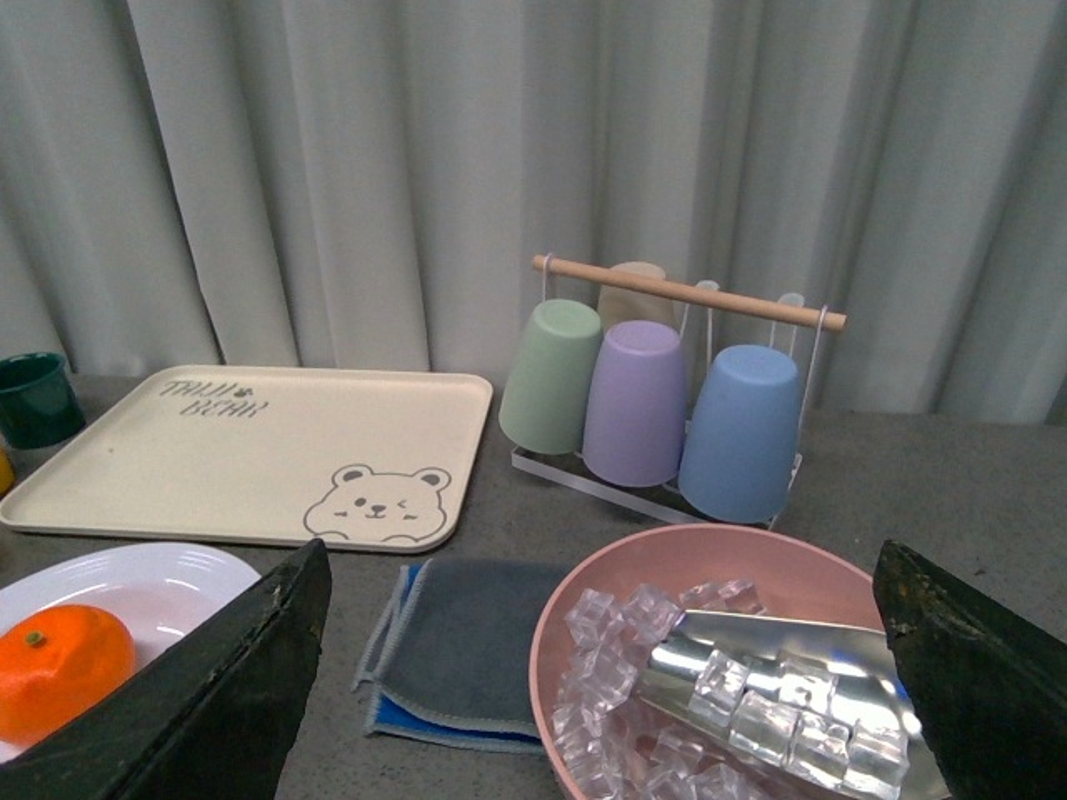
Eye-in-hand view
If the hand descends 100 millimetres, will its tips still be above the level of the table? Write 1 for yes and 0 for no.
1
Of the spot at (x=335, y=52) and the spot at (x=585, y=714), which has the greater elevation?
spot at (x=335, y=52)
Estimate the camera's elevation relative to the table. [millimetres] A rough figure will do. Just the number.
354
